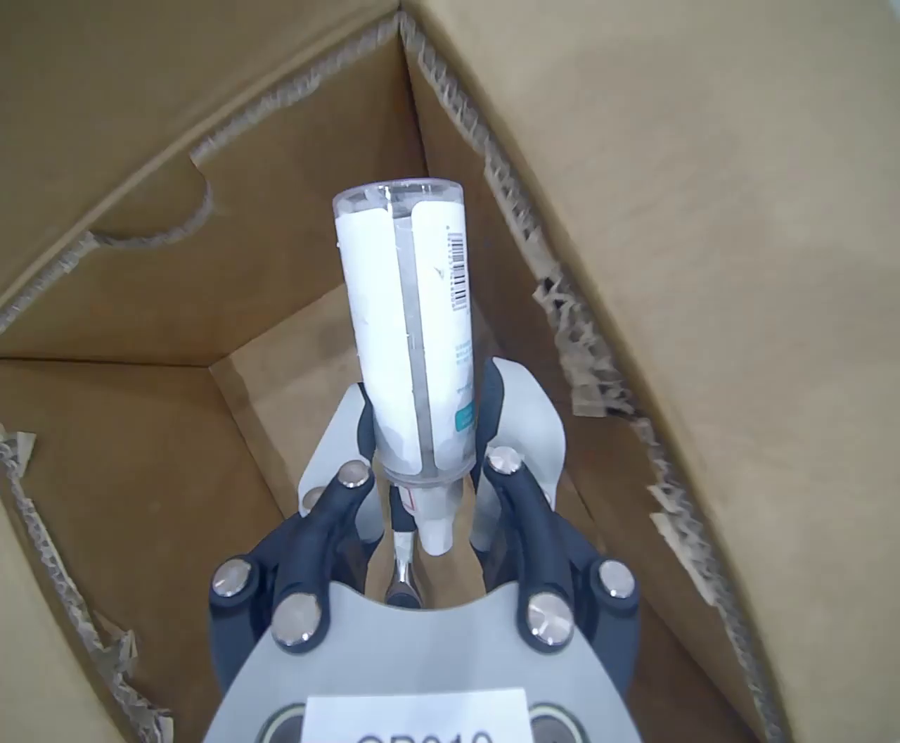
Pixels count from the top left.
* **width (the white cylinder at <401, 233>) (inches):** 1.4
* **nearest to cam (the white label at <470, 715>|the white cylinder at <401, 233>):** white label
